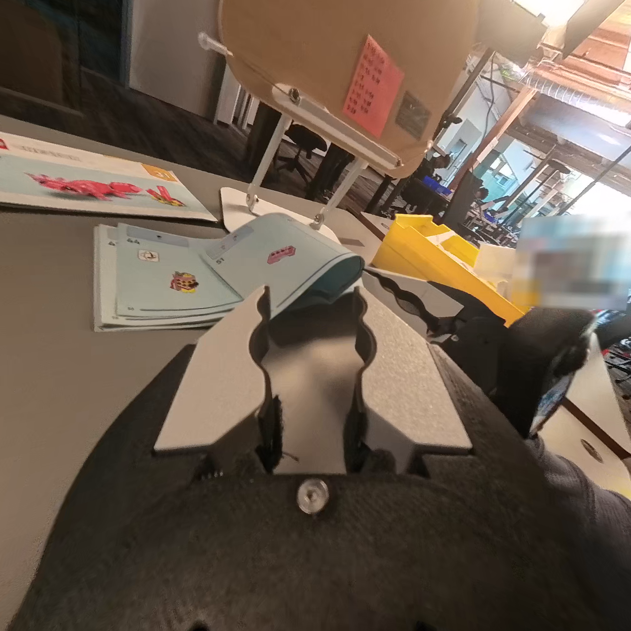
**Depth estimate for the surface at (167, 316), please. Use metres. Tell me briefly.**
Looks like 0.209 m.

**Is it the case that the surface at (157, 12) lies farther from the camera than the surface at (506, 127)? (Y/N)**
N

**is the surface at (117, 139) nearer to camera compared to the surface at (413, 621)
(Y/N)**
N

**Guess how far the surface at (385, 137) is from the lens. Use metres. Tell me briefly.**
About 0.386 m from the camera.

**Quick check: how far is the surface at (167, 316) from the surface at (157, 12) (metres)? Tell me briefly.**
It comes to 4.010 m.

**How far off is the surface at (317, 349) from whoever took this picture (metres)? Tell me briefly.**
0.268 m, roughly.

**How far do you reckon the surface at (413, 621) is from the surface at (117, 139) (metres)? Tell me briefly.**
Straight line: 2.654 m.

